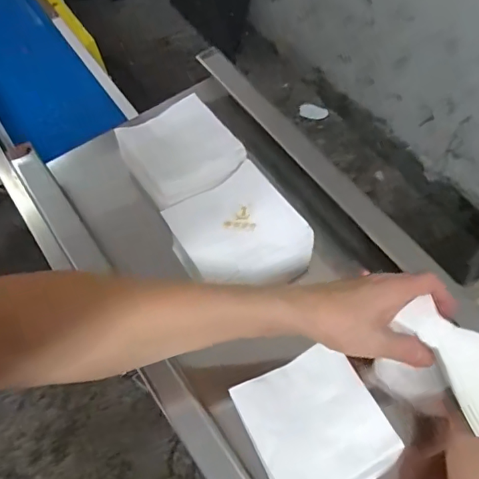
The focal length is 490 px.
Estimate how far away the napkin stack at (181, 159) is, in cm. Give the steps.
Edges: (132, 175), (228, 129)
True span ≈ 12.3 cm
Span in pixels = √((228 - 132)² + (175 - 129)²) = 106 px
Depth = focal length · true span / span in pixels = 490 · 12.3 / 106 = 56.9 cm
